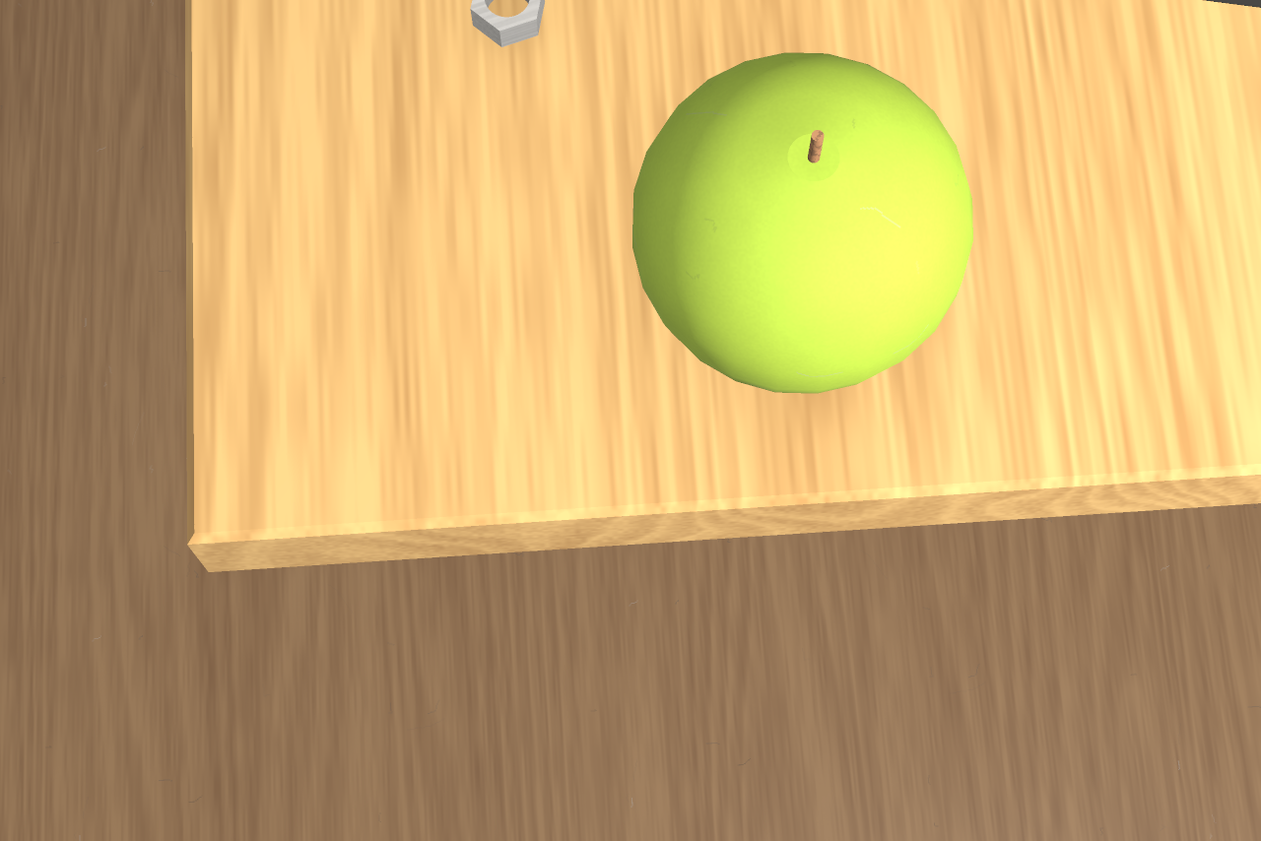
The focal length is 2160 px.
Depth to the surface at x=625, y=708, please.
126.6 cm.
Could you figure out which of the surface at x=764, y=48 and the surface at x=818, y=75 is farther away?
The surface at x=764, y=48.
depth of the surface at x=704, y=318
44.8 cm.
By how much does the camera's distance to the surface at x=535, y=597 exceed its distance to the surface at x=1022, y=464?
79.9 cm.
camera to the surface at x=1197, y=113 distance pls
51.4 cm.
